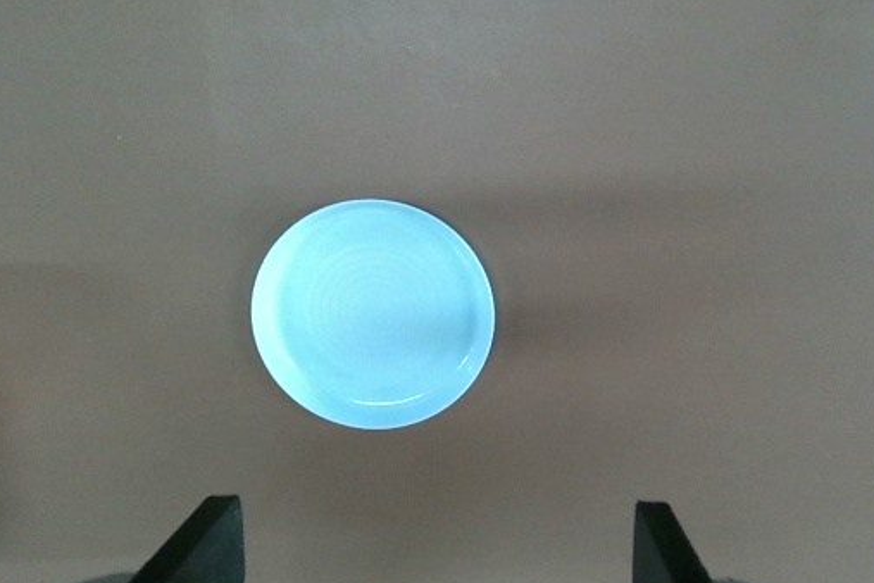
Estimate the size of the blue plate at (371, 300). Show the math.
Real size ≈ 18.4 cm
Opposite edges: (252, 314), (493, 314)
Size in pixels = 493 − 252 = 241 px
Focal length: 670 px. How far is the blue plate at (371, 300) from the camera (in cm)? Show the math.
Distance from the camera = focal length × real size / size in pixels = 670 × 18.4 / 241 = 51.2 cm
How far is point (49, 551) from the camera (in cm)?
56.4
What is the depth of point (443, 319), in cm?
52.9
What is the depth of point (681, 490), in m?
0.58
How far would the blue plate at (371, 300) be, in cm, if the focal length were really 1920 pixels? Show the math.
Distance from the camera = focal length × real size / size in pixels = 1920 × 18.4 / 241 = 146.6 cm
